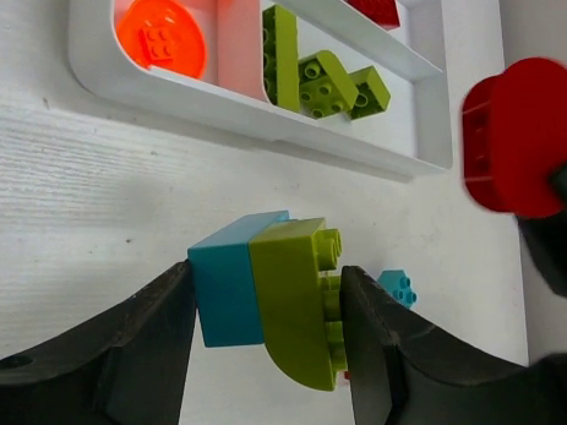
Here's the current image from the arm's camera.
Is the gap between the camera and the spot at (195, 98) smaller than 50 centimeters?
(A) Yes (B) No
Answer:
A
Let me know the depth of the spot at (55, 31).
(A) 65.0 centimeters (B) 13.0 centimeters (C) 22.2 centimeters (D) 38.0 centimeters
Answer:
C
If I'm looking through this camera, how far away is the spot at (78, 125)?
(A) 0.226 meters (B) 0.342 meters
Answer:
A
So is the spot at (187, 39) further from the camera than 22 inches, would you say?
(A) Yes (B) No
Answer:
B
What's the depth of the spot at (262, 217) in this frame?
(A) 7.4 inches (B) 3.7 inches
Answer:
A
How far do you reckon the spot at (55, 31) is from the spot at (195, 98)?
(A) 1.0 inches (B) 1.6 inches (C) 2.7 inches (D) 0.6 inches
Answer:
C
